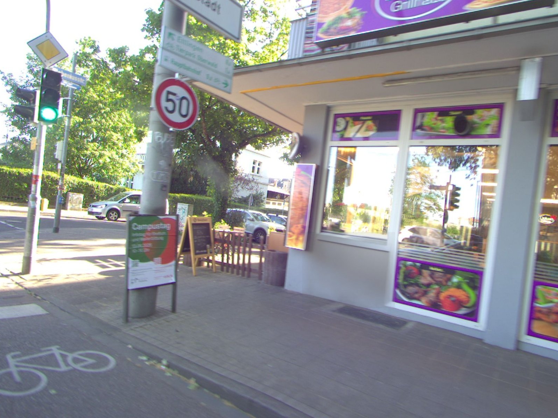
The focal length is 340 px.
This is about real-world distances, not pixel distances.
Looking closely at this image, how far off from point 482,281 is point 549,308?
0.74 meters

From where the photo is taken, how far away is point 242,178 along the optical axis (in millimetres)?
38270

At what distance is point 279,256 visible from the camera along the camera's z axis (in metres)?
6.39

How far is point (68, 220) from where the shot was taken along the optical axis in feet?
53.2

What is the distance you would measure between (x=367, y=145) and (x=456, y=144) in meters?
1.32

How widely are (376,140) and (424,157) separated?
3.58 metres

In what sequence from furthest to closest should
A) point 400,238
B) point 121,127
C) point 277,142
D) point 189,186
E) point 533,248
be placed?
point 189,186 → point 121,127 → point 277,142 → point 400,238 → point 533,248

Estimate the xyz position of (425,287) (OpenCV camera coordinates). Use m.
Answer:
(2.11, 1.09, 4.83)

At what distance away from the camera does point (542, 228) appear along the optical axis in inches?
160

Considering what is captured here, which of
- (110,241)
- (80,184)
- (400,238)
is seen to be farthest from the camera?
(80,184)

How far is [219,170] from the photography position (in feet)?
47.3

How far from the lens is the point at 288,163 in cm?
2631

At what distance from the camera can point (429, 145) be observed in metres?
4.95

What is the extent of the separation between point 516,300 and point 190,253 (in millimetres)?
5710

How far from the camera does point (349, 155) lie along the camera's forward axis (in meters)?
7.33

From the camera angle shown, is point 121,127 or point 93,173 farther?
point 121,127

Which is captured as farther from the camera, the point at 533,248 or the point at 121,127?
the point at 121,127

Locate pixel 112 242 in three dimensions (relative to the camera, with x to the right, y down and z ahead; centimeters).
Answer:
(-488, 97, 1032)

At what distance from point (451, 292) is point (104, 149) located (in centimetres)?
2504

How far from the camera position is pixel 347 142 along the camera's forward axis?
5711mm

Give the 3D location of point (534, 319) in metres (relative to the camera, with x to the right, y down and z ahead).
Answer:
(3.13, 1.30, 4.05)

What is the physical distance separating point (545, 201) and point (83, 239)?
10981 mm

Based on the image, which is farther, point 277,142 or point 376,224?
point 277,142
